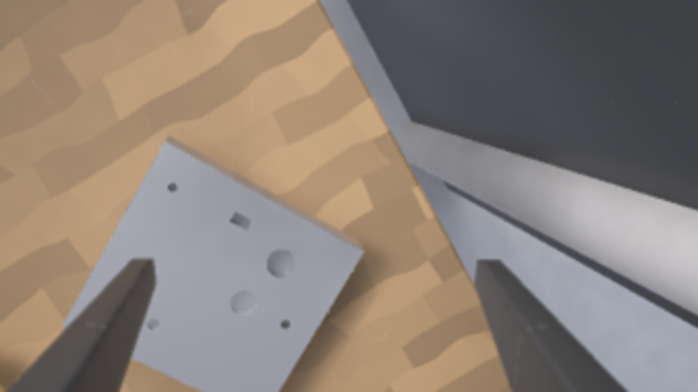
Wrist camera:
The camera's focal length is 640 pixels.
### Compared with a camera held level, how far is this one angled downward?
74 degrees

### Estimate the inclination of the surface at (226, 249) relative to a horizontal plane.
0 degrees

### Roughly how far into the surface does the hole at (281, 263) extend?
1 cm

